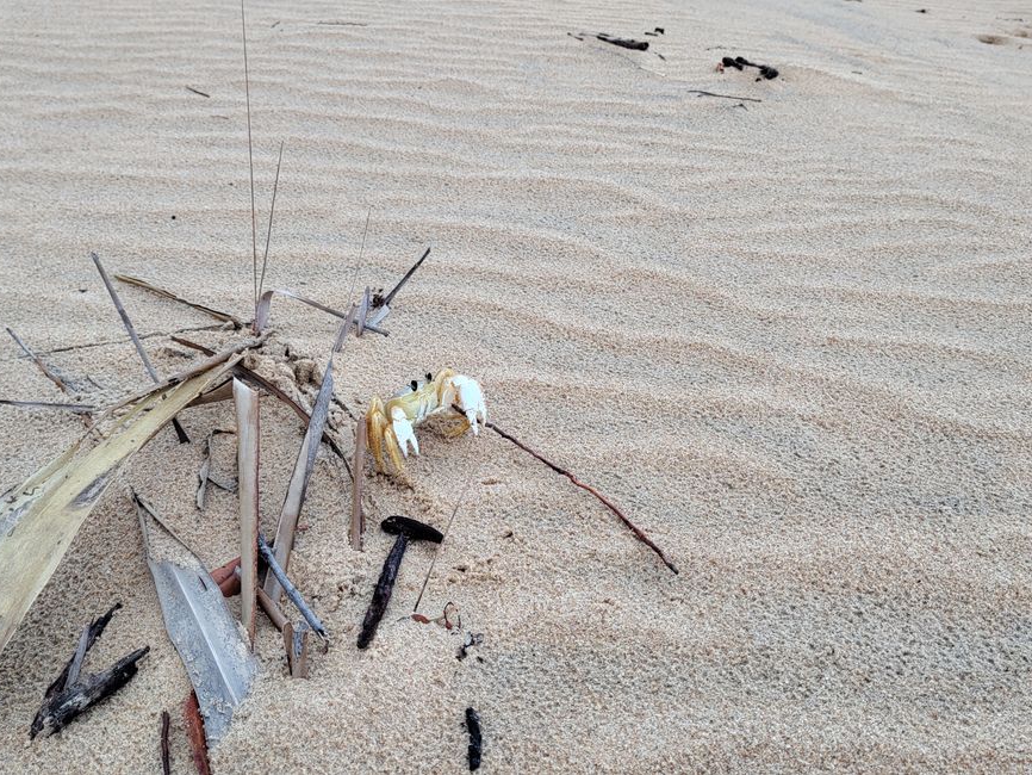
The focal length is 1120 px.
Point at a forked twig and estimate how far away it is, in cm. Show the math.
Pixel: (584, 487)
Edge pixels: (454, 407), (677, 570)
Span in the image = √((677 − 454)² + (570 − 407)²) = 276 px
Physical span ≈ 15.7 cm
Distance = focal length × physical span ÷ span in the image = 1120 × 15.7 ÷ 276 = 63.7 cm
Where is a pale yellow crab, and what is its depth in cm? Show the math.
Pixel: (416, 413)
Edge pixels: (368, 444), (478, 385)
Span in the image = √((478 − 368)² + (444 − 385)²) = 125 px
Physical span ≈ 7.3 cm
Distance = focal length × physical span ÷ span in the image = 1120 × 7.3 ÷ 125 = 65.4 cm
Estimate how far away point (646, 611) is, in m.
0.591
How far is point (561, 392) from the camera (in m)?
0.767
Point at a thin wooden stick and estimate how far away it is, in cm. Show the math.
Pixel: (249, 490)
Edge pixels: (246, 385), (249, 650)
Span in the image = √((249 − 246)² + (650 − 385)²) = 265 px
Physical span ≈ 13.5 cm
Distance = focal length × physical span ÷ span in the image = 1120 × 13.5 ÷ 265 = 57.1 cm
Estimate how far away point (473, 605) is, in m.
0.586
